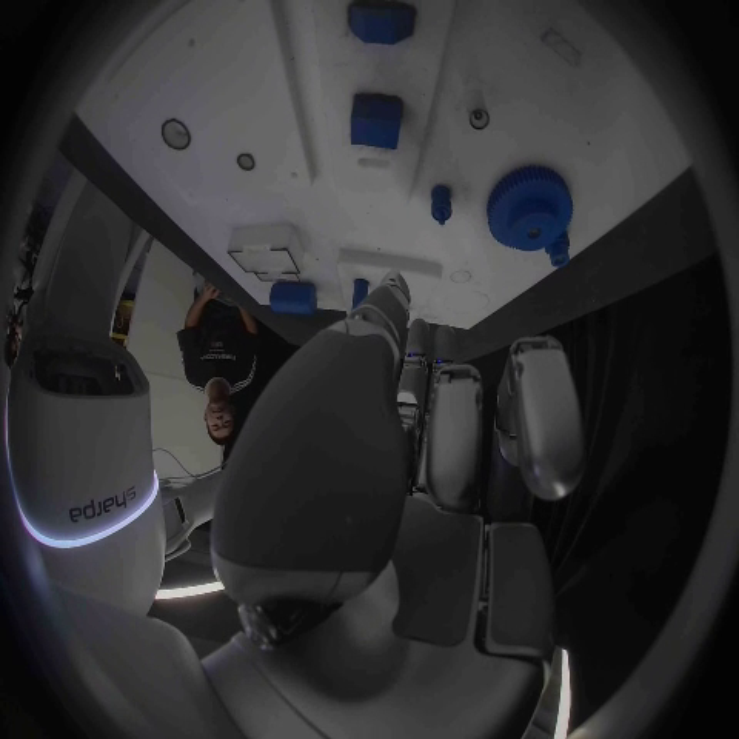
[request] Please determine whether pixel (531, 244) is closer to the camera than pixel (439, 142). (yes/no)
[reply] no
[request] Please compute the straight-line distance between pixel (394, 185) and pixel (407, 245). [millimetres] A rough figure will do. Just the number.
[reply] 62
[request] Let me know whether pixel (407, 245) is farther from the camera than 300 millimeters. (yes/no)
[reply] no
[request] What's the length of the vector from pixel (485, 211) to pixel (267, 311) in millimetres? A rough figure will do. Just the number.
[reply] 415
[request] Between pixel (267, 311) and pixel (325, 188), which is at greater depth?
[reply] pixel (267, 311)
[request] How far is pixel (394, 185) from me, looking through this camera in millimetres? A rough figure will do. Just the number.
[reply] 115
[request] Distance of pixel (485, 211) from the lens in millimetres? A rough figure will do. Just the number.
[reply] 121
[request] distance between pixel (325, 188) and pixel (531, 244) in millimetres? A rough figure will do. Just the number.
[reply] 148
